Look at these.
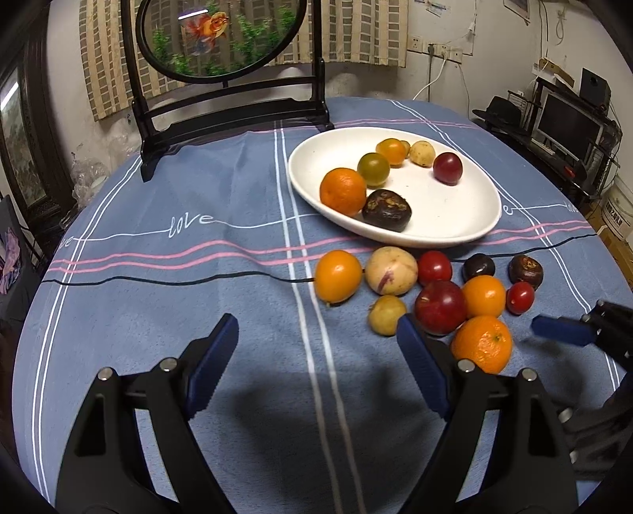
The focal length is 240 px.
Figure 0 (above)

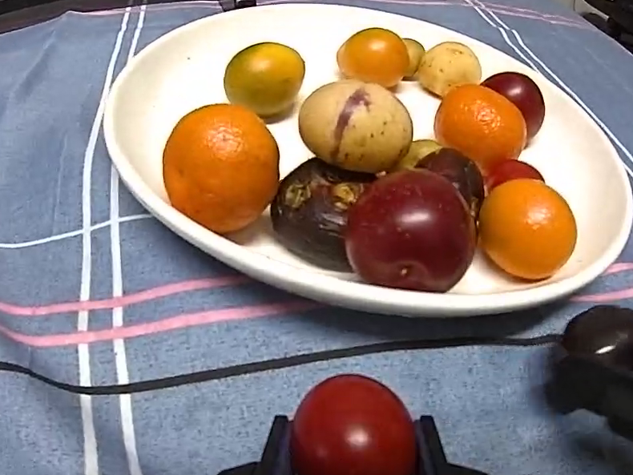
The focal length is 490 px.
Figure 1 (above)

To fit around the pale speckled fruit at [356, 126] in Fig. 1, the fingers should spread 0.040 m.
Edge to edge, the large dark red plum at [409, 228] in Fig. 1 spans 0.038 m.
